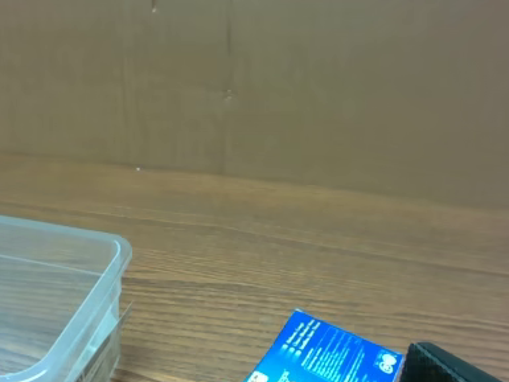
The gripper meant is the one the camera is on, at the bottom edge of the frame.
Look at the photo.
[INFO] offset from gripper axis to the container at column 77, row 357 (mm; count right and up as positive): [-62, -97]
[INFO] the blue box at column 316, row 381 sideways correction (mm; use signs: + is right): +80
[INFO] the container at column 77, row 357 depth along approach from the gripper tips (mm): 104
